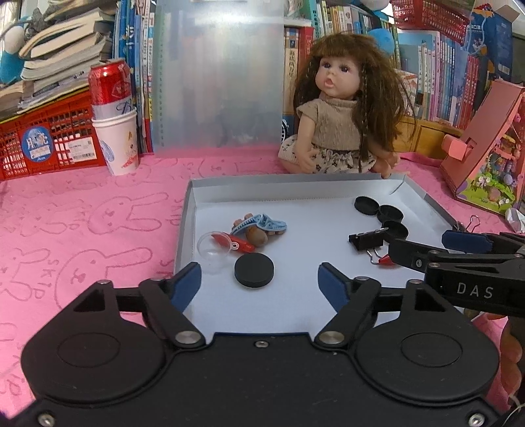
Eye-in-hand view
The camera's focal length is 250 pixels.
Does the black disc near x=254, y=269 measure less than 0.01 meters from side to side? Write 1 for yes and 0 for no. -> 0
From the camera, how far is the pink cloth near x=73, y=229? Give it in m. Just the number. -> 0.234
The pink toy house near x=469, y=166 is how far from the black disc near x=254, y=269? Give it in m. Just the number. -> 0.399
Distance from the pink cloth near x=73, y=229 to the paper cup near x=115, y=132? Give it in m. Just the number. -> 0.154
